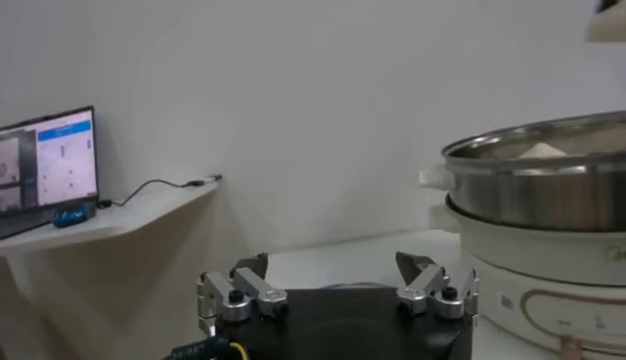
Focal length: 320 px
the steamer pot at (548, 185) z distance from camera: 30 cm.
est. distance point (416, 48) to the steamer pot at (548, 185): 49 cm.
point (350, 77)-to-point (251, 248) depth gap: 12 cm.
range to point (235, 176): 80 cm.
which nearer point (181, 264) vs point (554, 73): Point (554, 73).
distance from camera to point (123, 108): 81 cm.
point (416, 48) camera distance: 69 cm.
